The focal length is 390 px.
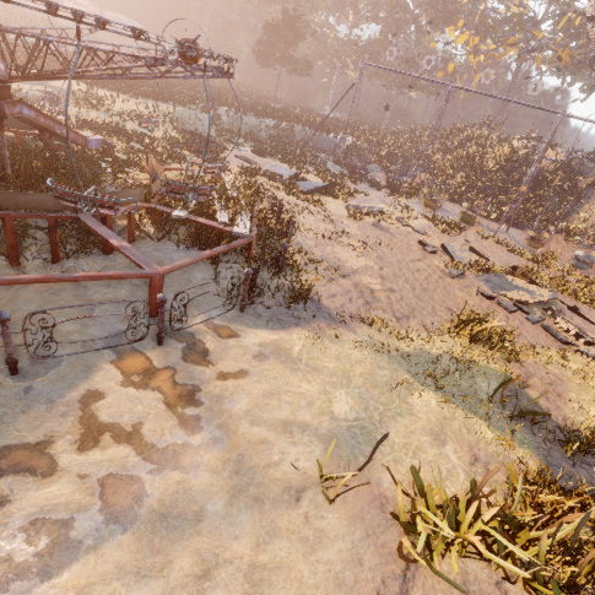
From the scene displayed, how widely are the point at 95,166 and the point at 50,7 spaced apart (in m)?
8.79

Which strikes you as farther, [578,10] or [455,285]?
[578,10]

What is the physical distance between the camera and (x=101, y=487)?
4280 mm

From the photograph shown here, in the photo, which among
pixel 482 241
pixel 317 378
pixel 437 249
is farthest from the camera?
pixel 482 241

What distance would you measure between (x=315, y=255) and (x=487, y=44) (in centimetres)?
5292

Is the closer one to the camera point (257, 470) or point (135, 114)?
point (257, 470)

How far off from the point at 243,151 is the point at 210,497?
74.3 ft

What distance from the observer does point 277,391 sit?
614cm

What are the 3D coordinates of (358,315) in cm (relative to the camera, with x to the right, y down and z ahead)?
(138, 44, 871)

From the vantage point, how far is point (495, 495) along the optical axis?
5198mm

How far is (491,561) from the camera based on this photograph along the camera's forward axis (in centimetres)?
402

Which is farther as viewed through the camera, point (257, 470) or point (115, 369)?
point (115, 369)

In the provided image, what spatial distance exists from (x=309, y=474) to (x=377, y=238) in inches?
472

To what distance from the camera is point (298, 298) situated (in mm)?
8910

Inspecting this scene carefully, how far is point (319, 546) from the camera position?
4087 mm

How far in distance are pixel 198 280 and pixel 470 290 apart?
8.99 m

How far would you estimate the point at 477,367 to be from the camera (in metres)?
8.17

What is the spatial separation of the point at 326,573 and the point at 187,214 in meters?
8.11

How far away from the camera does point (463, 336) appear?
32.4 feet

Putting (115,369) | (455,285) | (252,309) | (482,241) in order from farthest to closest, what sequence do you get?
(482,241) → (455,285) → (252,309) → (115,369)

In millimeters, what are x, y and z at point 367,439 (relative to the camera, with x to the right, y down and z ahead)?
(1040, 2124, 5604)

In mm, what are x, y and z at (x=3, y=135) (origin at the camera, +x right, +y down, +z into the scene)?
(-6760, -3660, 9737)

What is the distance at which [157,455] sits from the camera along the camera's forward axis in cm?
482
